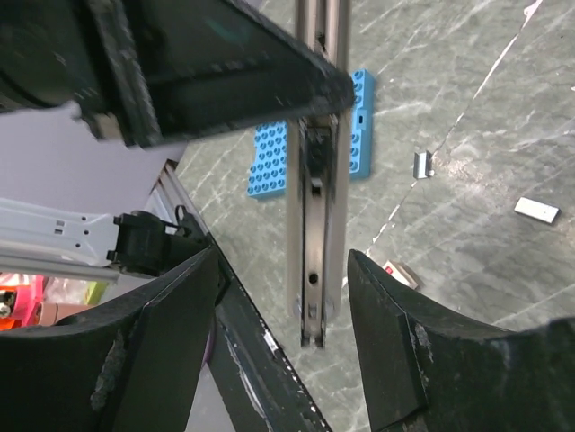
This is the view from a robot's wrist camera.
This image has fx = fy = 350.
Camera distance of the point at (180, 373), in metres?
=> about 0.10 m
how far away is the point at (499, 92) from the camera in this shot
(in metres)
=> about 0.31 m
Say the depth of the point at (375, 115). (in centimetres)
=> about 40 cm
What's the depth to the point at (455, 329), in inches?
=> about 3 in
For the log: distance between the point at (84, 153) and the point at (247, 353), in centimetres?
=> about 52 cm
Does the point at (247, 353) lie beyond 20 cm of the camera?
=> yep
